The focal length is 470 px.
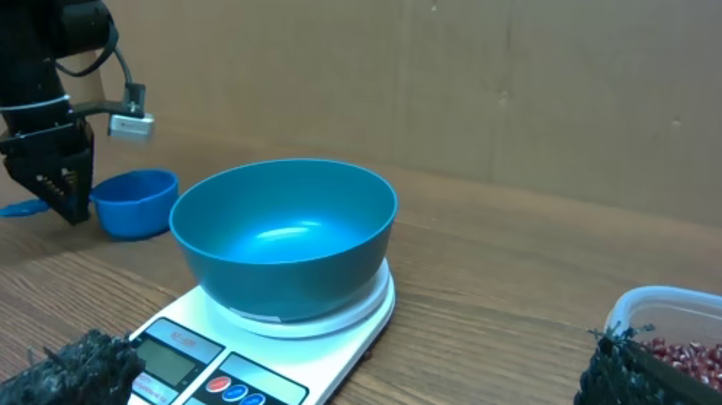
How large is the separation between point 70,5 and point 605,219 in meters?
0.609

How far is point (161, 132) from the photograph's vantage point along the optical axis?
33.25 inches

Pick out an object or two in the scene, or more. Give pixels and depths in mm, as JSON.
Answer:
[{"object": "white scale", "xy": [217, 362], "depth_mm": 325}, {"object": "brown cardboard wall", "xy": [485, 45], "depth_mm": 579}, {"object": "empty blue bowl", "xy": [284, 241], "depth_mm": 424}]

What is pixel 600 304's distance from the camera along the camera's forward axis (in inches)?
16.02

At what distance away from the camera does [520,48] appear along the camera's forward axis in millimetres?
561

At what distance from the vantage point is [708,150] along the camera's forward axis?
1.670 feet

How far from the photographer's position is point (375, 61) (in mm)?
656

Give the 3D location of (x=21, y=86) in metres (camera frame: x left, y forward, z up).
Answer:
(0.305, 0.417, 0.104)

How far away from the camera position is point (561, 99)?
1.840 feet

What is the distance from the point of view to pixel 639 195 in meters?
0.559

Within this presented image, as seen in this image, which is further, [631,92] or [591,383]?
[631,92]

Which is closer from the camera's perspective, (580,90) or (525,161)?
(580,90)

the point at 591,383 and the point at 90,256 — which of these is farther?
the point at 90,256

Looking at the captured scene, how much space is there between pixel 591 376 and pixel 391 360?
26.8cm

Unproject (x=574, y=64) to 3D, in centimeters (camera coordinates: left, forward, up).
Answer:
(-24.9, 54.0, 16.1)

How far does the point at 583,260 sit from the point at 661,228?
13.2 cm

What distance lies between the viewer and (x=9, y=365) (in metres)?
0.347

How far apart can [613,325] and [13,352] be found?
1.382ft
